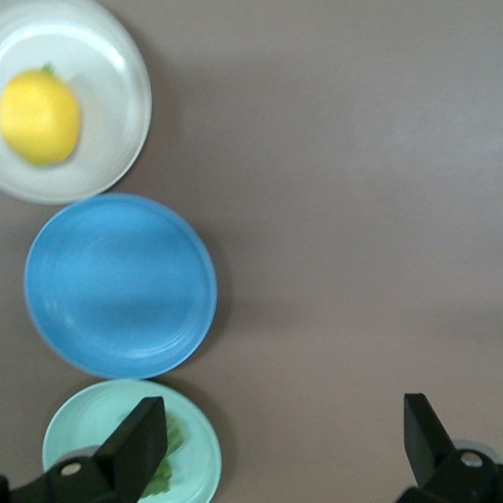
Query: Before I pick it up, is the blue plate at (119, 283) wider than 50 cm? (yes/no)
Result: no
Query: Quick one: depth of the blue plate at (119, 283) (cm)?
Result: 43.8 cm
